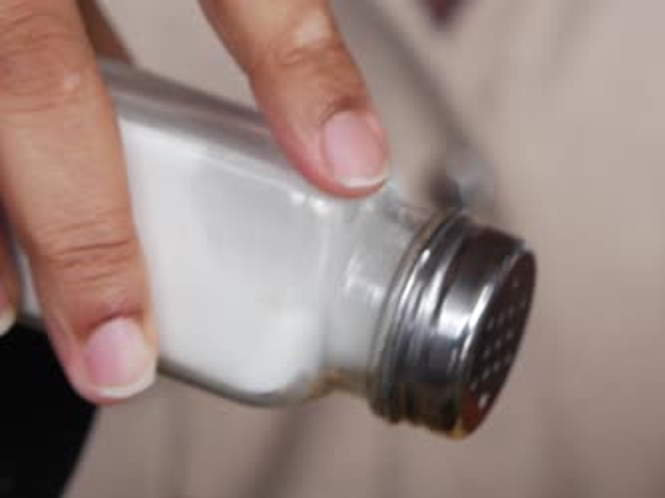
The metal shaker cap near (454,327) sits 28.0 cm from the camera.
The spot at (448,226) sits 29.1 cm from the camera.
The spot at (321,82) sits 27.9 cm from the camera.
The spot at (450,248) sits 28.7 cm from the camera.
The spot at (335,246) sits 28.7 cm from the camera.
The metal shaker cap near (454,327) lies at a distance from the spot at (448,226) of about 1.9 cm.
